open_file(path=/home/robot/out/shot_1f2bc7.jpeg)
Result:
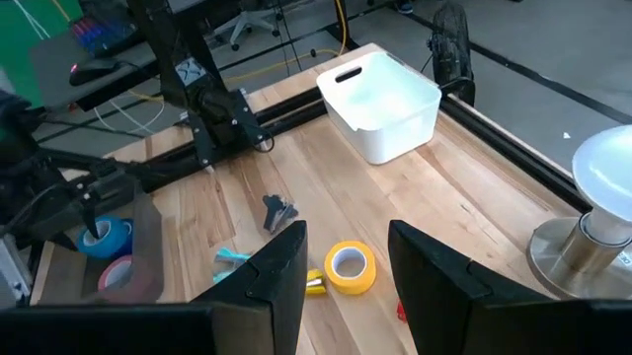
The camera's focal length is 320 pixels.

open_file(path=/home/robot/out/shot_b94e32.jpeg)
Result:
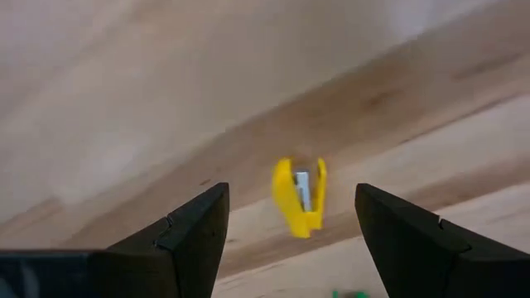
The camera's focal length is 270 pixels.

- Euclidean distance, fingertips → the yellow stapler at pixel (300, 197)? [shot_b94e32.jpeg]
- Roughly 3.0 centimetres.
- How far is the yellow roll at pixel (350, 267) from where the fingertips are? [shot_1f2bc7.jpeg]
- Roughly 30.5 centimetres.
